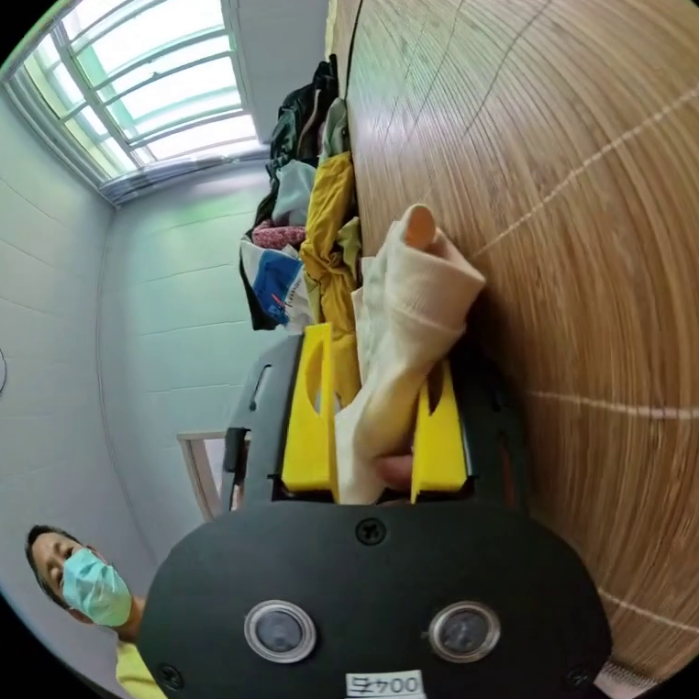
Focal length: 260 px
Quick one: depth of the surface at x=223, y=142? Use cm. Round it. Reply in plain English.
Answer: Along the camera's viewing axis, the surface at x=223, y=142 is 222 centimetres out.
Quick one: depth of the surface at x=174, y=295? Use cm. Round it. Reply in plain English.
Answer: Along the camera's viewing axis, the surface at x=174, y=295 is 250 centimetres out.
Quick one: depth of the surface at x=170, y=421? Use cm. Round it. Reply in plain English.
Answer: Along the camera's viewing axis, the surface at x=170, y=421 is 251 centimetres out.
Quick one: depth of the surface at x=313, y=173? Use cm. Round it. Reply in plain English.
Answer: Along the camera's viewing axis, the surface at x=313, y=173 is 67 centimetres out.
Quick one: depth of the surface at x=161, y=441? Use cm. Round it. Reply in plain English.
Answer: Along the camera's viewing axis, the surface at x=161, y=441 is 249 centimetres out.
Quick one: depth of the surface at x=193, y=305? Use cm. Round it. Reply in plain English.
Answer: Along the camera's viewing axis, the surface at x=193, y=305 is 254 centimetres out.
